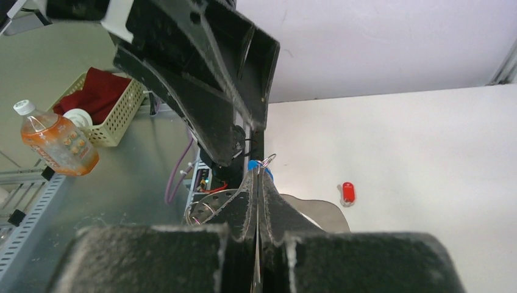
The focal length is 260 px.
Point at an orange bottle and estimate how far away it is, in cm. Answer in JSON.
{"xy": [50, 134], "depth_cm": 54.8}
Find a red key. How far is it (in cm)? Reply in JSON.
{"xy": [349, 192], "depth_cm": 52.7}
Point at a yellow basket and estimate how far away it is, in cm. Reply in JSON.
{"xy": [105, 134], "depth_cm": 66.5}
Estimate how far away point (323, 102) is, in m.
0.748
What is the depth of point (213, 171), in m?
0.585
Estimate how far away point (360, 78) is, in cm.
77.8
